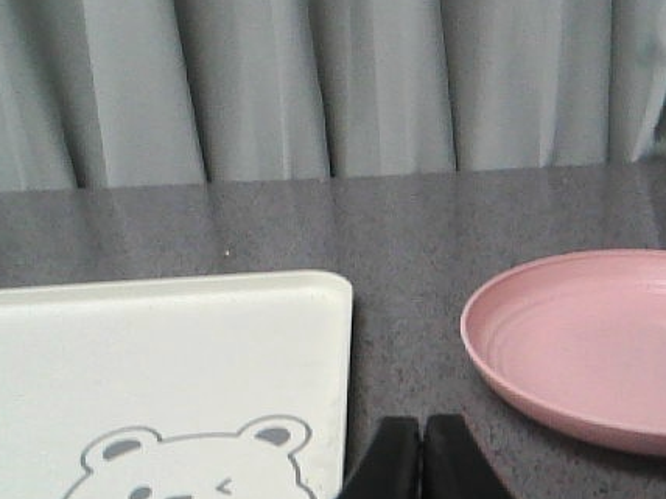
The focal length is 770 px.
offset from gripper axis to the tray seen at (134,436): 13.5 centimeters left and 13.1 centimeters down
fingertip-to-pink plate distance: 32.0 centimeters
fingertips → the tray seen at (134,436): 28.7 centimeters
